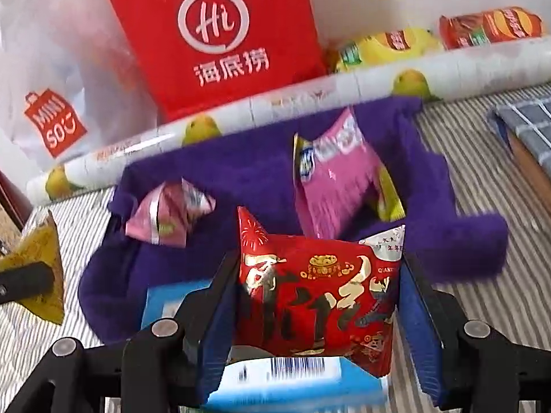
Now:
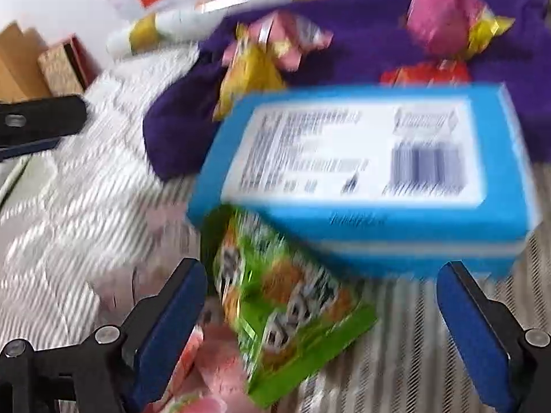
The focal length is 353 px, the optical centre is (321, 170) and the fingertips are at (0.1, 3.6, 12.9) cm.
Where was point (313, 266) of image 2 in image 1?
out of view
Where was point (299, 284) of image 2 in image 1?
out of view
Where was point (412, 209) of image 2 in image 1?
[288, 389]
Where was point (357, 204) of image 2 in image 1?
[250, 390]
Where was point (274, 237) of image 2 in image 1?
out of view
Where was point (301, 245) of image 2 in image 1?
out of view
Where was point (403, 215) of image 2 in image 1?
[282, 395]
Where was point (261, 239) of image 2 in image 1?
out of view
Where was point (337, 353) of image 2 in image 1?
out of view
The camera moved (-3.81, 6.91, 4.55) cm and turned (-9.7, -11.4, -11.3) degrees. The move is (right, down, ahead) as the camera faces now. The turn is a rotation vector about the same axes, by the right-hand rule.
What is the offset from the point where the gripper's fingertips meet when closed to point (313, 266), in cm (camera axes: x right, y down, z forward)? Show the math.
Match in image 1: out of view, so can't triangulate
Estimated depth: about 15.0 cm
Right of the camera = (x - centre x) * depth / focal length = (313 - 321) * 15.0 / 353 = -0.3 cm
Down from the camera = (y - centre y) * depth / focal length = (266 - 170) * 15.0 / 353 = 4.1 cm
Offset = (right, down, depth) - fingertips = (-0.3, 4.1, 15.0) - (0.1, 3.6, 12.9) = (-0.4, 0.5, 2.1) cm
Is that point where the fingertips would close? no
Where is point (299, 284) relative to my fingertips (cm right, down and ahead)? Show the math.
Match in image 1: out of view, so can't triangulate
Estimated depth: about 13.8 cm
Right of the camera = (x - centre x) * depth / focal length = (299 - 321) * 13.8 / 353 = -0.9 cm
Down from the camera = (y - centre y) * depth / focal length = (284 - 170) * 13.8 / 353 = 4.5 cm
Offset = (right, down, depth) - fingertips = (-0.9, 4.5, 13.8) - (0.1, 3.6, 12.9) = (-1.0, 0.9, 0.9) cm
Is that point where the fingertips would close? maybe
